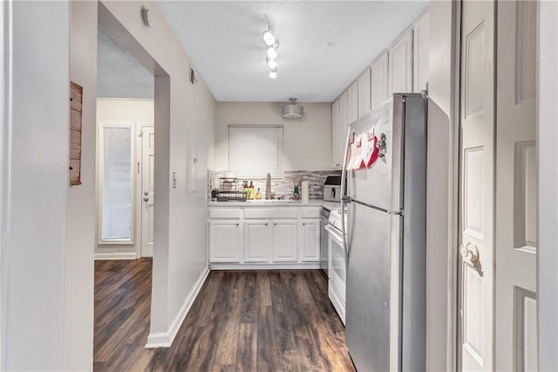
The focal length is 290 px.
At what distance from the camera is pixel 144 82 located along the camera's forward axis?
10.7ft

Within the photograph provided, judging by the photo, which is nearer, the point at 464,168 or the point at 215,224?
the point at 464,168

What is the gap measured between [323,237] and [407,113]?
250cm

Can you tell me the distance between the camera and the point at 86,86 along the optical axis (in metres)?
1.16

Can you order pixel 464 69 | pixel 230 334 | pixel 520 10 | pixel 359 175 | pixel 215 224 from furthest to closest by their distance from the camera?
pixel 215 224 → pixel 230 334 → pixel 359 175 → pixel 464 69 → pixel 520 10

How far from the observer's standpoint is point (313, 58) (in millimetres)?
2668

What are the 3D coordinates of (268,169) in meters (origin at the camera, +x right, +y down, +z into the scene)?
(-0.16, -0.24, 4.29)

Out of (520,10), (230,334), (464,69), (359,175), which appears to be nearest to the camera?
(520,10)

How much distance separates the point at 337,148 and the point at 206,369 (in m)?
2.94

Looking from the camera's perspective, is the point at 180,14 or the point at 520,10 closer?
the point at 520,10

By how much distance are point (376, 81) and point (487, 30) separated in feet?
5.38

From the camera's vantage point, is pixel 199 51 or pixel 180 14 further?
pixel 199 51

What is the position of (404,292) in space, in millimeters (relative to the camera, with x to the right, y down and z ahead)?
(599, 508, 1375)

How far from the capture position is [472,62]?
3.77 ft

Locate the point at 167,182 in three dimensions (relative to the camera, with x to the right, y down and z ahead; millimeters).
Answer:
(-808, -22, 2104)

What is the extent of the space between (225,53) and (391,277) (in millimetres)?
2257

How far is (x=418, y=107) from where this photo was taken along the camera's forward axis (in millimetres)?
1374

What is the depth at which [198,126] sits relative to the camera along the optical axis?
308 centimetres

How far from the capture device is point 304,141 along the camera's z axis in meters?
4.29

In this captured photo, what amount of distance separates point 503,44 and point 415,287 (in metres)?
1.05

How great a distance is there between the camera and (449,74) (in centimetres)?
125

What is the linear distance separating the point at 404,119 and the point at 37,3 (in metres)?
1.35

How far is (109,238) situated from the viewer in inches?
166
